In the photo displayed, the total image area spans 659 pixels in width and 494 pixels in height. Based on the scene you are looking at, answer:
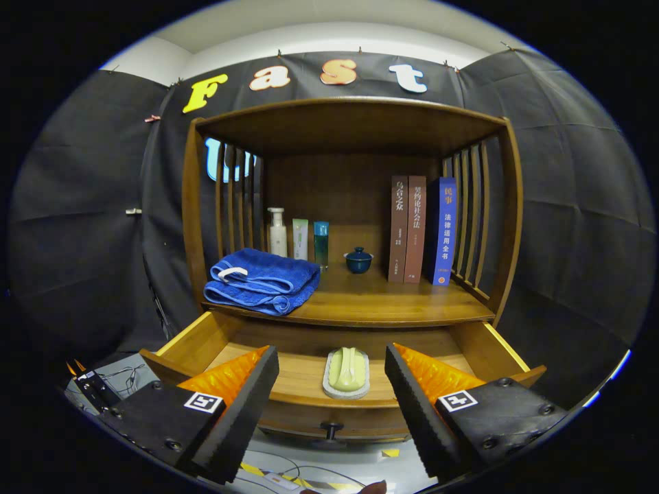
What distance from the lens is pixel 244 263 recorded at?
412 mm

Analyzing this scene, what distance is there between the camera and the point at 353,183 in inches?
24.07

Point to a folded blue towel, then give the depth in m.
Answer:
(263,280), 0.367 m

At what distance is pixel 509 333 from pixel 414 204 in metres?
0.825

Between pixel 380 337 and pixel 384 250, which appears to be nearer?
pixel 380 337

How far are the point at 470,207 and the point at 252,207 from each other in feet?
1.776

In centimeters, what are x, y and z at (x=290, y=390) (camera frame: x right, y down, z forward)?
(-6.3, 25.6, 28.0)

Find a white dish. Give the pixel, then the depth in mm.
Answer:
(347, 372), 290 mm

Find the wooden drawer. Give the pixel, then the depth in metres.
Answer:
[294, 374], 0.319 metres

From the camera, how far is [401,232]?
46.9 cm

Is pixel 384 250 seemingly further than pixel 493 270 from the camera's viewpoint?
No

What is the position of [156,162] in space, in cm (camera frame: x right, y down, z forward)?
(-100.0, -57.7, 92.2)

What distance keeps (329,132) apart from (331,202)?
251 mm

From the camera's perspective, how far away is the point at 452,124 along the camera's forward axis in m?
0.296

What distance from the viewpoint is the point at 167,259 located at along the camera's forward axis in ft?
3.464

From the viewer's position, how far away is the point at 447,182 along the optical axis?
0.411 metres

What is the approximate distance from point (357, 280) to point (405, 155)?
0.419 m

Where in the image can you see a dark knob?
(331, 431)

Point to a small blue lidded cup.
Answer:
(358,261)

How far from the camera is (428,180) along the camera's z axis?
22.92 inches

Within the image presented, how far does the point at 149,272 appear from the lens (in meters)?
0.971

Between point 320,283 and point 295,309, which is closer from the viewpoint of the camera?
point 295,309
